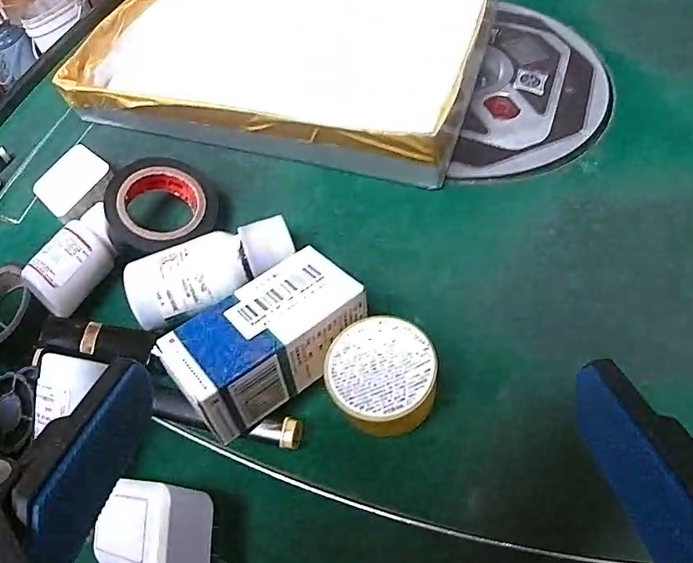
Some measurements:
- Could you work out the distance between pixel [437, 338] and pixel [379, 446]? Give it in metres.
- Roughly 0.053 metres
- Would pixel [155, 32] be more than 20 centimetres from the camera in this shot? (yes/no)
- Yes
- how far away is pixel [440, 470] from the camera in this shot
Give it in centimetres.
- Roughly 18.5 centimetres
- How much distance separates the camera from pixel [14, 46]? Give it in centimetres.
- Roughly 156.1 centimetres
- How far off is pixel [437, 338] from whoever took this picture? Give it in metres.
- Roughly 0.213 metres
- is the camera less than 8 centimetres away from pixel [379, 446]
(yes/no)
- No
